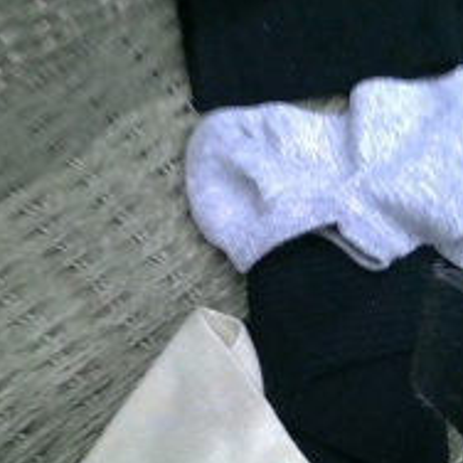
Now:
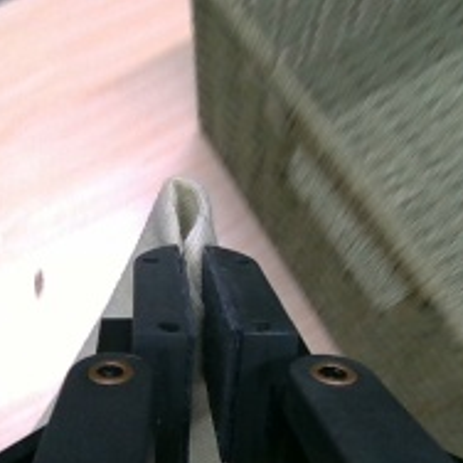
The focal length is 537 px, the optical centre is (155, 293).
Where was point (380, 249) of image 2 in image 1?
out of view
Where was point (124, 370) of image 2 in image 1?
on the gripper
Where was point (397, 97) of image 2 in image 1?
[47, 199]
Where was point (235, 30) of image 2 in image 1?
out of view
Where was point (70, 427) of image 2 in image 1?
on the gripper
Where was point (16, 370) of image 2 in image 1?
out of view
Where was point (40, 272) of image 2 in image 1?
out of view
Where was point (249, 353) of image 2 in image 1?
on the gripper
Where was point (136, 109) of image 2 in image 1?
out of view
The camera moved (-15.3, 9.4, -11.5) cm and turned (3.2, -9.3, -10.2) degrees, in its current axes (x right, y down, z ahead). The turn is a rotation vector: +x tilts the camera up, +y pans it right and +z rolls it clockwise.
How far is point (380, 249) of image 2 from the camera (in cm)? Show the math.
Match in image 1: out of view, so can't triangulate
Depth by eye ≈ 20.0 cm
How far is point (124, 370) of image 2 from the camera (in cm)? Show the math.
Match in image 1: it moves with the camera, so can't triangulate
Depth by eye ≈ 7.7 cm
